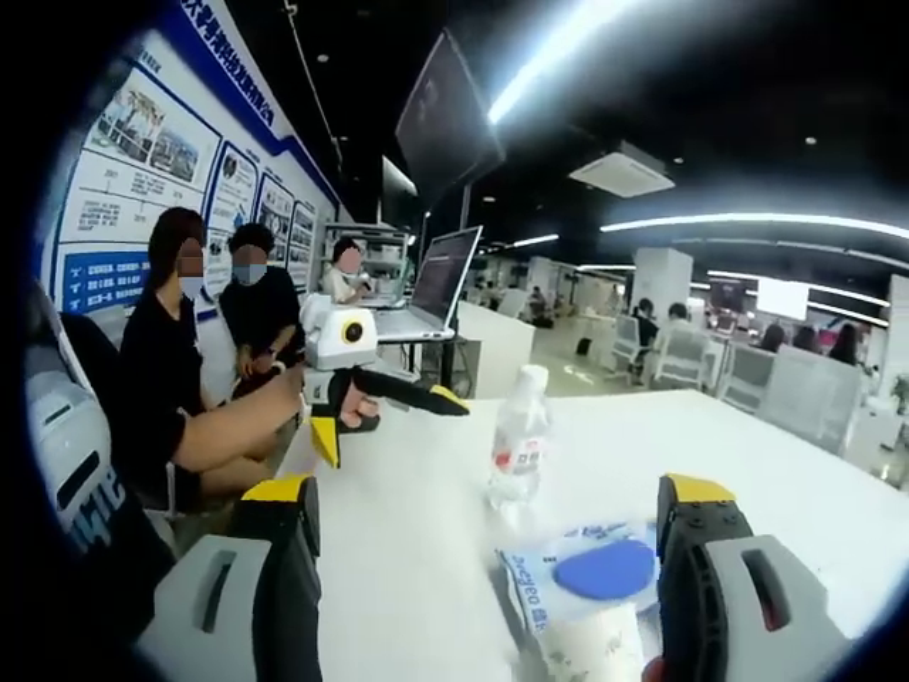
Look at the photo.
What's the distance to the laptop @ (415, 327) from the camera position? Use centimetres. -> About 68.1cm.
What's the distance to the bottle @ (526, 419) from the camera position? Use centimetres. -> About 29.7cm.
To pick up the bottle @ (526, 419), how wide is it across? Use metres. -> About 0.055m.
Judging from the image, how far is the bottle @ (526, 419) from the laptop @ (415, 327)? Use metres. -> About 0.448m.
